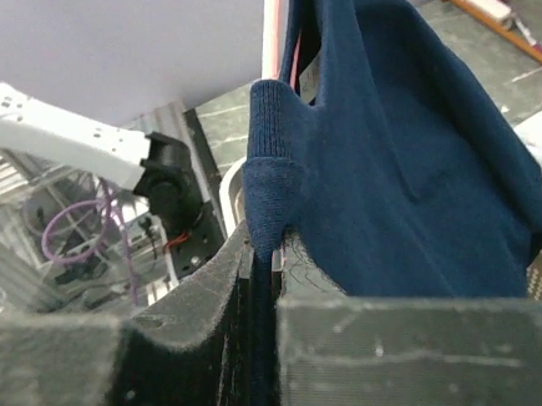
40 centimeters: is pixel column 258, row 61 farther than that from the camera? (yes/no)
yes
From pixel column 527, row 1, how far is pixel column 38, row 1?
82.6 centimeters
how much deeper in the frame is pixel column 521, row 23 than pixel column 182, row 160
13.9 centimeters
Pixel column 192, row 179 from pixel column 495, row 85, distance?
49.0 centimeters
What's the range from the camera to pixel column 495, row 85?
74.5 centimeters
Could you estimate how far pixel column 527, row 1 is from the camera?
83.8 centimeters
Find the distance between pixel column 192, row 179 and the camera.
67.6 centimeters
